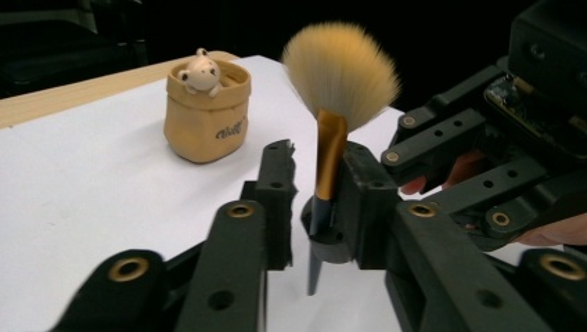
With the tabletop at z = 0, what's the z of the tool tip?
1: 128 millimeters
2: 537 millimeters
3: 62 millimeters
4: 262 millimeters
1
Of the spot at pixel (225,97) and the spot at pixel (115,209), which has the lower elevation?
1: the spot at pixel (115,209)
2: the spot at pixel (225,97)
1
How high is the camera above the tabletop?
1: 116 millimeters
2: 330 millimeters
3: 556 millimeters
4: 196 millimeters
4
